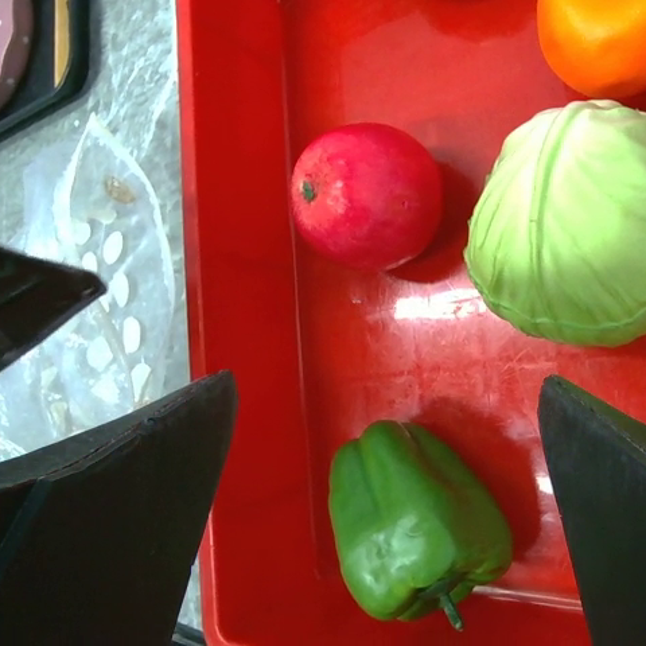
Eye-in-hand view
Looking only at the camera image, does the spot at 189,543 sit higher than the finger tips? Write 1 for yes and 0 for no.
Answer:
0.
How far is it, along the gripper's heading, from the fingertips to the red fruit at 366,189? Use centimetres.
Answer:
The red fruit at 366,189 is 12.5 centimetres ahead.
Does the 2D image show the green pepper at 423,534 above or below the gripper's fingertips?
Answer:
The green pepper at 423,534 appears below the gripper's fingertips in the 2D image.
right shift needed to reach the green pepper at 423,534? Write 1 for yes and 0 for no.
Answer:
1
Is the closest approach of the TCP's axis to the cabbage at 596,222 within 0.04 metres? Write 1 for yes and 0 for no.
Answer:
0
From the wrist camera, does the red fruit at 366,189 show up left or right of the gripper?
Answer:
Pretty sure it's left.
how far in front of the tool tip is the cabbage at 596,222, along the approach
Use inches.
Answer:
Roughly 2.4 inches.
